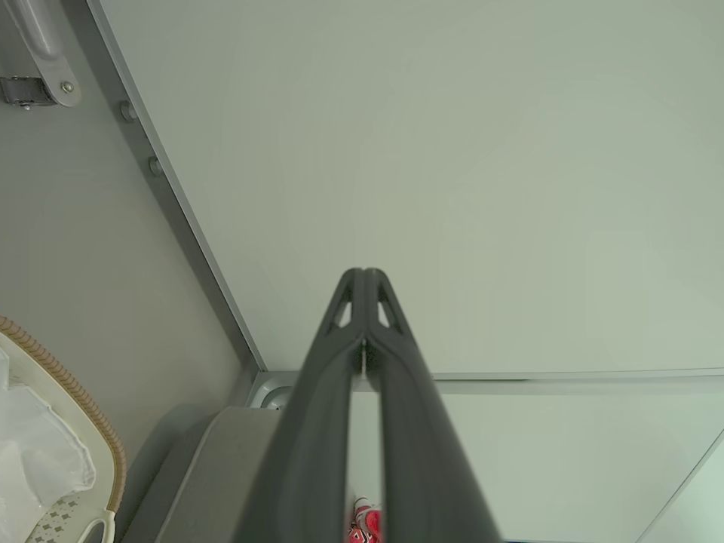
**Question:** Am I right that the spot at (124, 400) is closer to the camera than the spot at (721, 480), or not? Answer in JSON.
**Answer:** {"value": true}

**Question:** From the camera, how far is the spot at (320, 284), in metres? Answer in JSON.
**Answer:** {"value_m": 0.736}

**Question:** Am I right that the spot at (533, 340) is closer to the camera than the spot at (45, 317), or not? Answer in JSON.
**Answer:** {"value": false}

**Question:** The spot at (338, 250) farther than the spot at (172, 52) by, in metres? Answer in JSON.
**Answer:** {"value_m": 0.179}

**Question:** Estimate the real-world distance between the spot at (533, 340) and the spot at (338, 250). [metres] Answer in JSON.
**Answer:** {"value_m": 0.445}

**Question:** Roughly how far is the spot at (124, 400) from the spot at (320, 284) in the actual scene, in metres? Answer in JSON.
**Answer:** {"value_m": 0.387}

